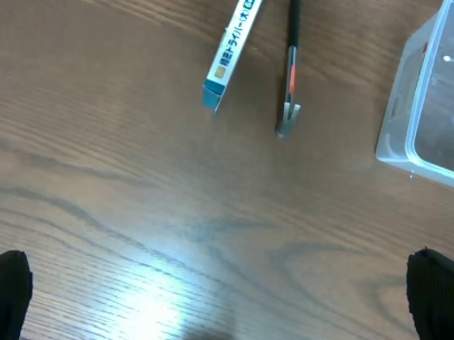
| fingertip-to-container seen at (452, 117) distance | 44.4 centimeters |
